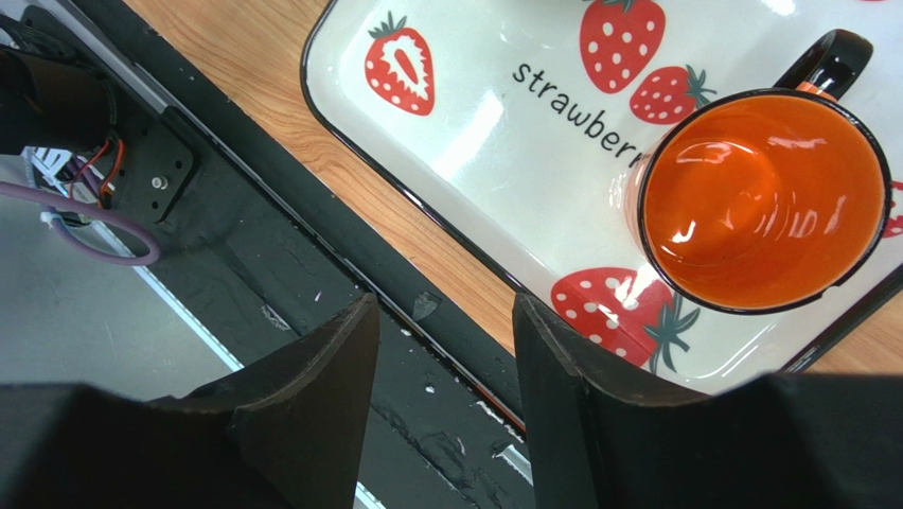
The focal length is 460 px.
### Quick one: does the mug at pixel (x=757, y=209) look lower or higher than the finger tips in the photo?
Higher

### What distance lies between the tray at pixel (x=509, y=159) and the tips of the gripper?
Around 6.4 inches

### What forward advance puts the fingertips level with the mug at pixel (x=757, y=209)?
Around 3.7 inches

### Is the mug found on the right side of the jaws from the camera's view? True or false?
True

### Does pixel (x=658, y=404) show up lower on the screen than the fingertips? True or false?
True

